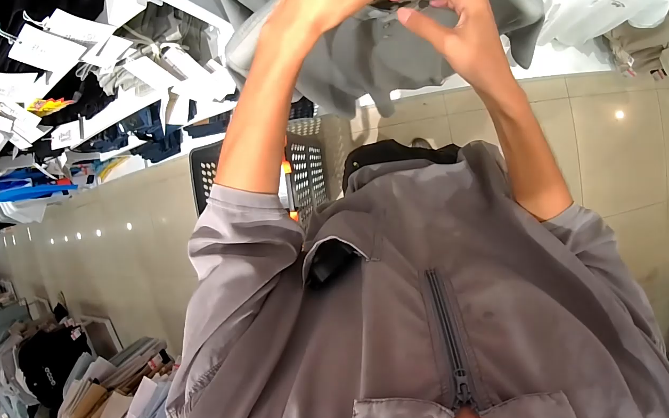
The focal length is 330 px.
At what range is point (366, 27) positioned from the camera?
0.39 metres

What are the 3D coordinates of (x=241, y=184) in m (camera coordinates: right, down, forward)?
(-0.086, -0.021, 0.294)

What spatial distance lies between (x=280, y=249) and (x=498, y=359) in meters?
0.24

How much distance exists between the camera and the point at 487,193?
39.6cm

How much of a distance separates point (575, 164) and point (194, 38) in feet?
5.12

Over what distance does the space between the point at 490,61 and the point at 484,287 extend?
190 millimetres

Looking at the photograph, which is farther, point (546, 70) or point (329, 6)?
point (546, 70)

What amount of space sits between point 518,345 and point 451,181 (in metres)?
0.25

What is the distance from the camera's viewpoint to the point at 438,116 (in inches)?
52.65

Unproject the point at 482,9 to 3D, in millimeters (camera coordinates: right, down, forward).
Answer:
(117, -163, 212)

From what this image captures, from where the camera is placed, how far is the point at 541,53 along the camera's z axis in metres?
1.09

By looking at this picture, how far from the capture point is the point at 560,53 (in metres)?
1.05

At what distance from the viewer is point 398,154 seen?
612 millimetres

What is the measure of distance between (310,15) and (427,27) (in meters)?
0.10

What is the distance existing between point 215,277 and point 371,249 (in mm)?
161

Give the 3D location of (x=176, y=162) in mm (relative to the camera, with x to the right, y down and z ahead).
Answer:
(-945, -262, 1783)

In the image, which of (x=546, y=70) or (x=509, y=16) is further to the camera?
(x=546, y=70)

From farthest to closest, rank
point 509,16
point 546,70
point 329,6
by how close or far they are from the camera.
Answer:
point 546,70, point 509,16, point 329,6

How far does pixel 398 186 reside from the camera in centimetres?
41.6

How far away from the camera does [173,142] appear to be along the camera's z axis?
4.955 feet

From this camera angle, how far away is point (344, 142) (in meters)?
1.47

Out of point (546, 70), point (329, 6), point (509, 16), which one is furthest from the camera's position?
point (546, 70)
